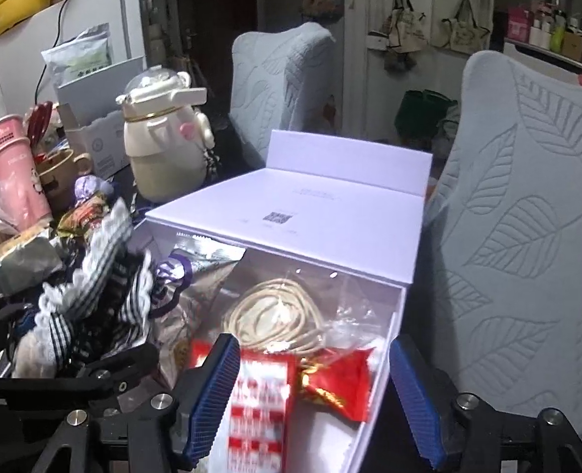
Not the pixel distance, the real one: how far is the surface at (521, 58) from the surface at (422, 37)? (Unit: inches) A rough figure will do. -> 32 in
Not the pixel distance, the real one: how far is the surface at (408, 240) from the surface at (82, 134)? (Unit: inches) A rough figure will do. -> 19 in
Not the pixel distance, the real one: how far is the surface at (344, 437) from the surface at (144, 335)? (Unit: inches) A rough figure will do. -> 5 in
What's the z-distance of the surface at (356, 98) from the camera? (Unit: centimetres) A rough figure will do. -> 175 cm
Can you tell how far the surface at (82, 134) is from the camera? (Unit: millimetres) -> 398 mm
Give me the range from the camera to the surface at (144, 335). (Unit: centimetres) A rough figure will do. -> 16 cm
